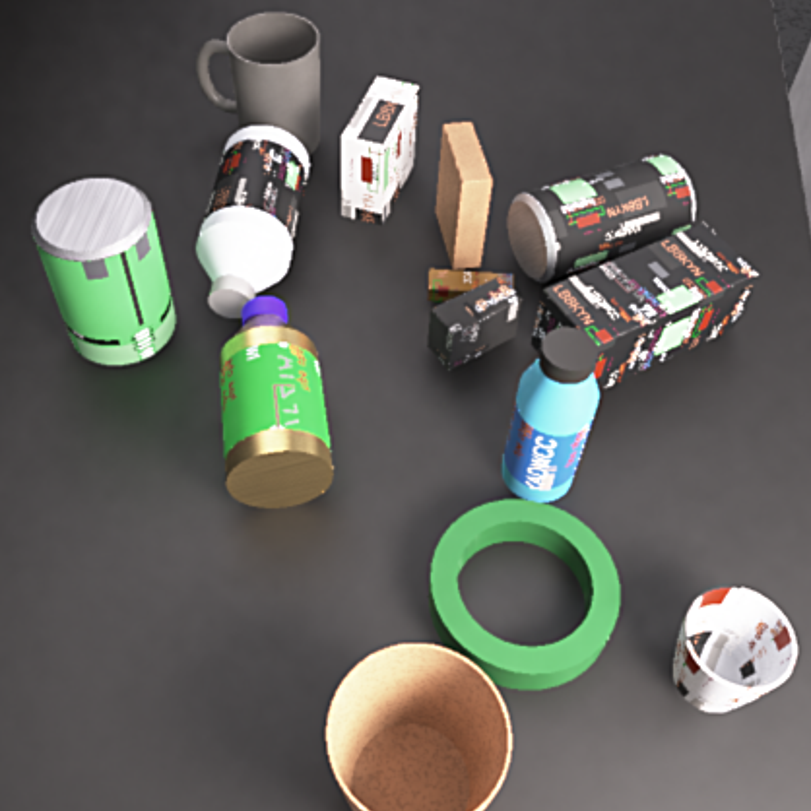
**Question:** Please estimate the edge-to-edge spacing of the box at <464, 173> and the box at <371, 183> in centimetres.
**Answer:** About 3.4 cm.

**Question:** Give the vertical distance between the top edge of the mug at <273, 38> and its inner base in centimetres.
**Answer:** About 9.3 cm.

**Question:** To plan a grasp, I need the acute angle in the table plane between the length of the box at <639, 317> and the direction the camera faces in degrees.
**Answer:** About 57°.

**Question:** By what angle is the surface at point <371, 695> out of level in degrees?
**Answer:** About 83°.

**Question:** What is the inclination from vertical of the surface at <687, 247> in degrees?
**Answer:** About 90°.

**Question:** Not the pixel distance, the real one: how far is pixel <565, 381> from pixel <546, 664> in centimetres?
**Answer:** About 15.0 cm.

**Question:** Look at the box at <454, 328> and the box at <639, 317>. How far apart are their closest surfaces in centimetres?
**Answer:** About 1.2 cm.

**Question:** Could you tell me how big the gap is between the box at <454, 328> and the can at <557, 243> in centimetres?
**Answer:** About 3.8 cm.

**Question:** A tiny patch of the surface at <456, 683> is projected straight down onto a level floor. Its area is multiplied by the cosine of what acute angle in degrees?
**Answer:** About 84°.

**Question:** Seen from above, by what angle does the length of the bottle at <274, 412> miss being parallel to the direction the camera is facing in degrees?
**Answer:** About 12°.

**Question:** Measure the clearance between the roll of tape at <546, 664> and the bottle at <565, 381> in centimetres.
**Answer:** About 1.4 cm.

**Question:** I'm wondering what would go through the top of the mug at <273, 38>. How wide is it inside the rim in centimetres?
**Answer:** About 6.8 cm.

